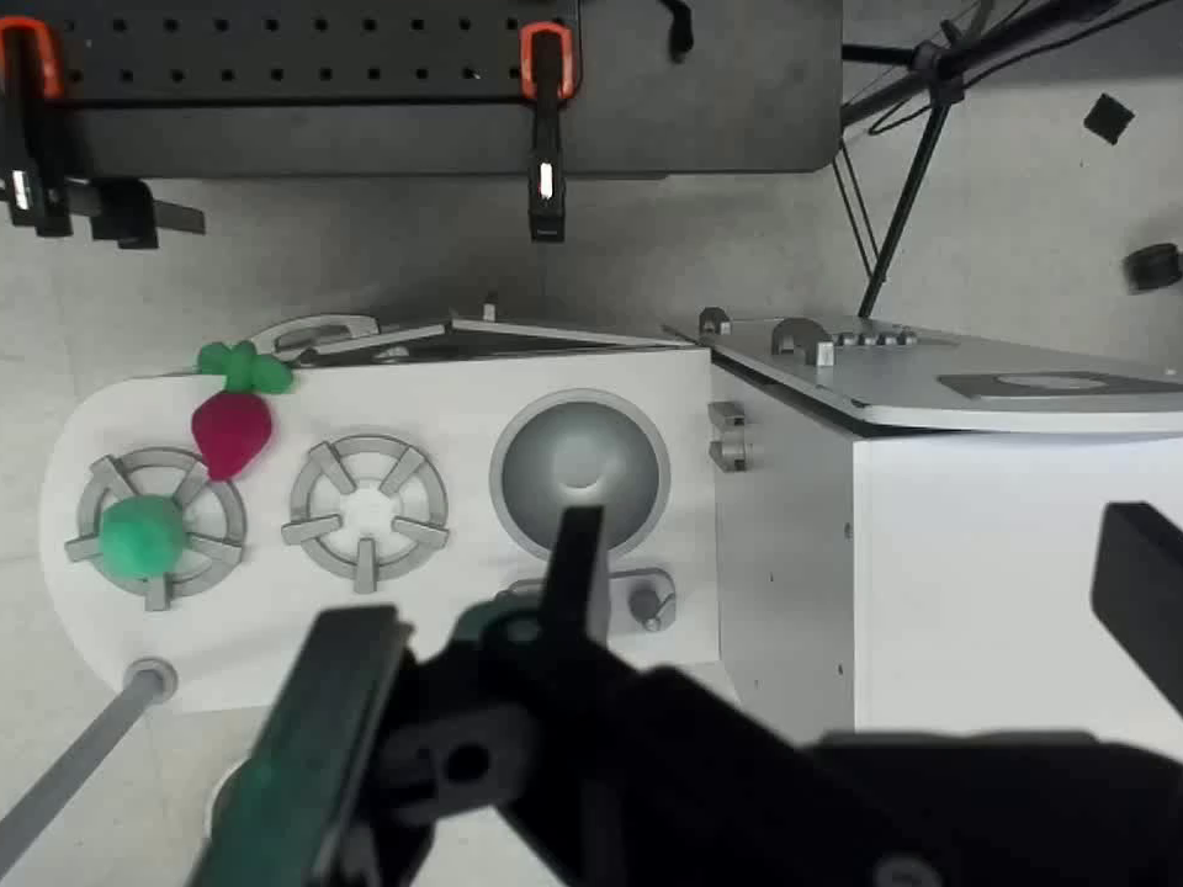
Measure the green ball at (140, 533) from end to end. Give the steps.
True size ≈ 6.4 cm
Opposite edges: (133, 497), (149, 576)
Apparent size = √((149 - 133)² + (576 - 497)²) = 81 px
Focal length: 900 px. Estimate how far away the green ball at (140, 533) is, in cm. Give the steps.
Distance = focal length · true size / apparent size = 900 · 6.4 / 81 = 71.1 cm
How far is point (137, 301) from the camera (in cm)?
113.7
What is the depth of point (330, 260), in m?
1.16
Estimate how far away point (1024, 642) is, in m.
0.48
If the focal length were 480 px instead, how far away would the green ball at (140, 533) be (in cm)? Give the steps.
Distance = focal length · true size / apparent size = 480 · 6.4 / 81 = 37.9 cm
